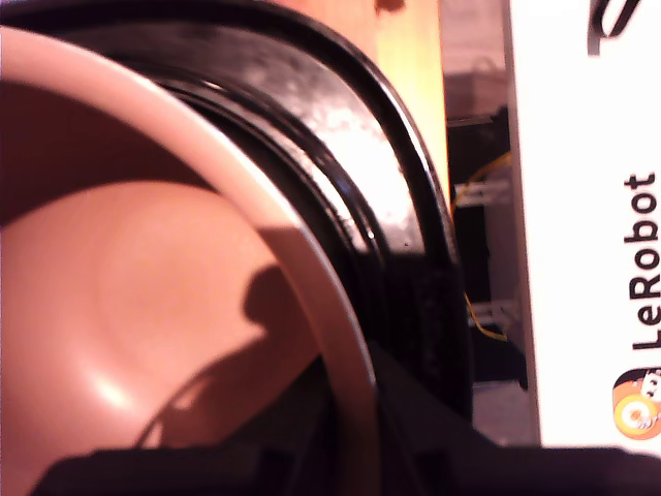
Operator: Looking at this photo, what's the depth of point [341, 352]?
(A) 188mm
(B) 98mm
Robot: B
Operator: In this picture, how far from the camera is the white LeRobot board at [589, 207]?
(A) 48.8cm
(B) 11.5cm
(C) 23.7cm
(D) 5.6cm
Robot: C
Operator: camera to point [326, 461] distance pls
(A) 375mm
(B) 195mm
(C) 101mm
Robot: C
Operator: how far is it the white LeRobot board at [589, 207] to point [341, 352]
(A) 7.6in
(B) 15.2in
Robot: A
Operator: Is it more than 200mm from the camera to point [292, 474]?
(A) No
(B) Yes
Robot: A
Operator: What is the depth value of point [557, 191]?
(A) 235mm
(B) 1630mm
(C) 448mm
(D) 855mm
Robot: A
